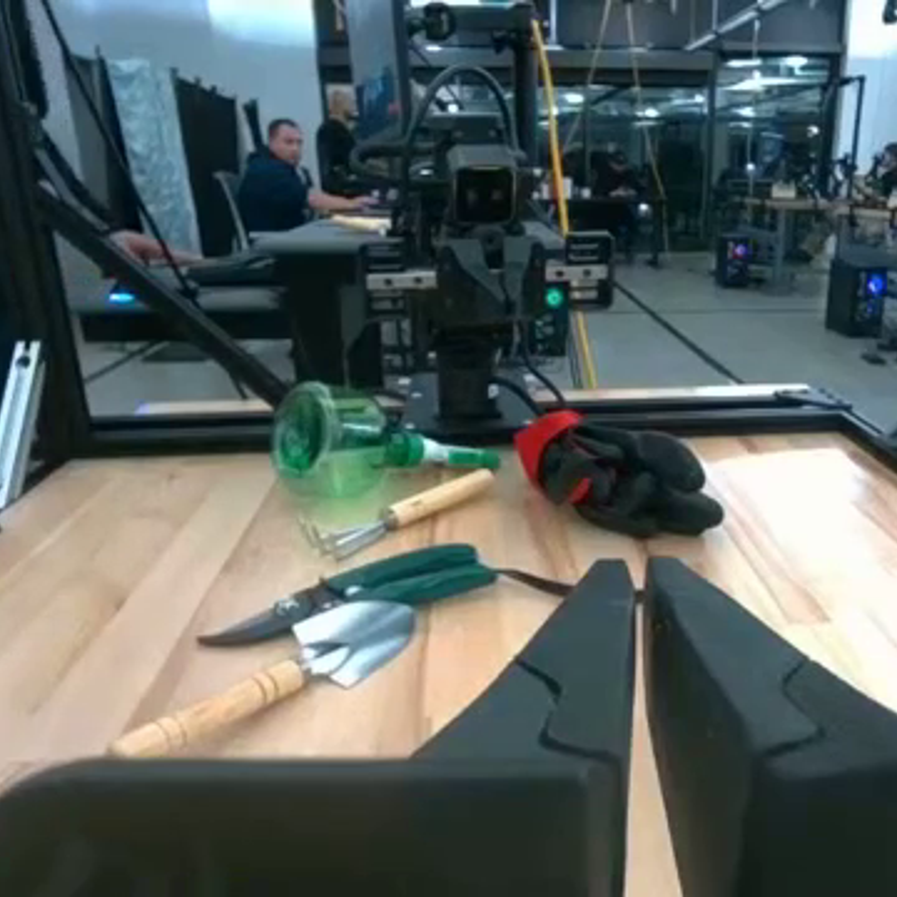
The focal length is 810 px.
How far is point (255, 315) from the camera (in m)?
1.189
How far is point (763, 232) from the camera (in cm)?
634.2
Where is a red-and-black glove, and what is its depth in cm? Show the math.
Location: (614, 472)
Edge pixels: (607, 527), (630, 432)
Apparent size = sqrt((630 - 607)^2 + (527 - 432)^2) = 98 px
Actual size: about 7.1 cm
Depth = focal length * actual size / apparent size = 810 * 7.1 / 98 = 58.7 cm
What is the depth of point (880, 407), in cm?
397.0
